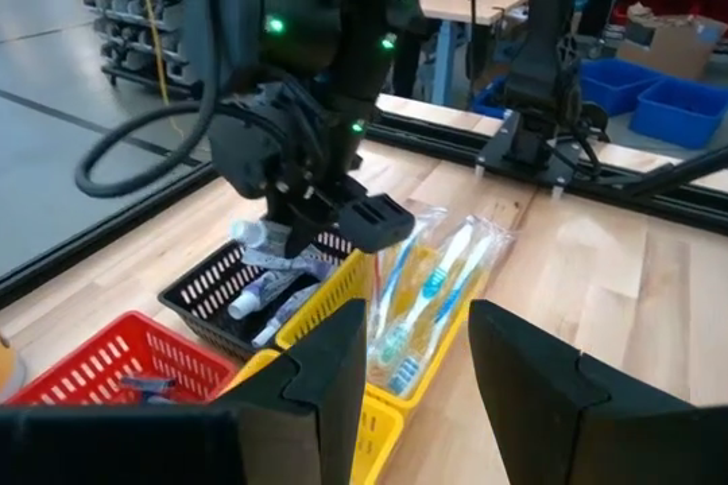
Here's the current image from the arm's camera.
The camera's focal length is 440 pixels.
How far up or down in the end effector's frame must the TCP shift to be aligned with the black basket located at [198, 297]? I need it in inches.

Down by 4.6 in.

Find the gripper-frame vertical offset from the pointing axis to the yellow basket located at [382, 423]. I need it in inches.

Down by 5.8 in.

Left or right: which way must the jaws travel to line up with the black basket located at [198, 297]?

Left.

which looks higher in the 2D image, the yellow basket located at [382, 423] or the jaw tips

The jaw tips.

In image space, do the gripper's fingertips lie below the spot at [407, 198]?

Yes.

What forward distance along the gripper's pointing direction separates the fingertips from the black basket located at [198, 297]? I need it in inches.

9.7 in.

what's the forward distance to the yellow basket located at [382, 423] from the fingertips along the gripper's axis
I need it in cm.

12.7 cm.

